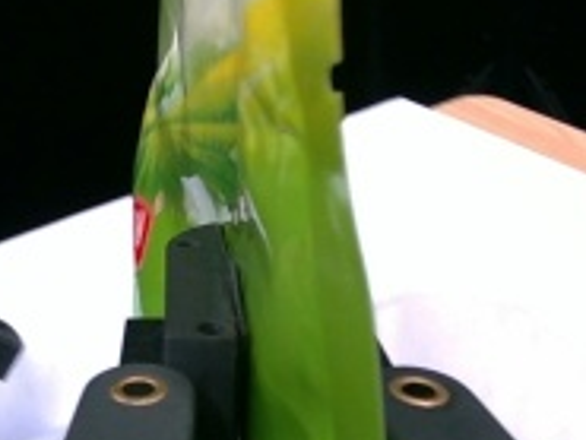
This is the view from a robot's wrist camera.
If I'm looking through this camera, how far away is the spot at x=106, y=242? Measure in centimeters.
40.3
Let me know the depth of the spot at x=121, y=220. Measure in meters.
0.426
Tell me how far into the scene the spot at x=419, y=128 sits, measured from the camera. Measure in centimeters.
50.9
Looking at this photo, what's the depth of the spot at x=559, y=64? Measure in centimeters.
144.8
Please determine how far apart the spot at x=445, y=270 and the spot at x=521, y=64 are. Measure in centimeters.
118.4
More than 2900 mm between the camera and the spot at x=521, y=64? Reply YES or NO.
NO
